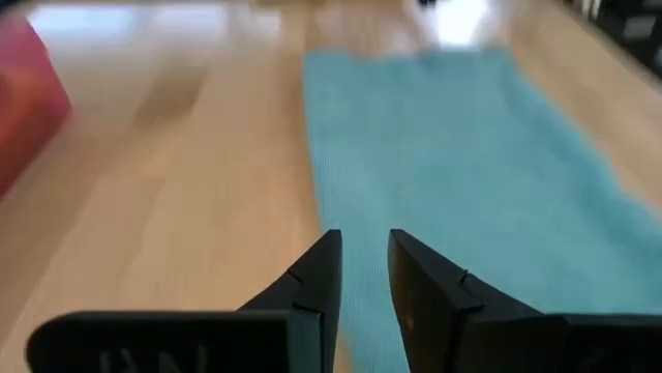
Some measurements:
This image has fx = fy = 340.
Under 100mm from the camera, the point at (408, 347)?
yes
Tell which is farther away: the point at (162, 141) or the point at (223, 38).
point at (223, 38)
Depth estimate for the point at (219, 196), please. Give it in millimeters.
225
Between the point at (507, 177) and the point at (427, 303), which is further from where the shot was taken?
point at (507, 177)
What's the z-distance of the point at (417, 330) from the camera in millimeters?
74
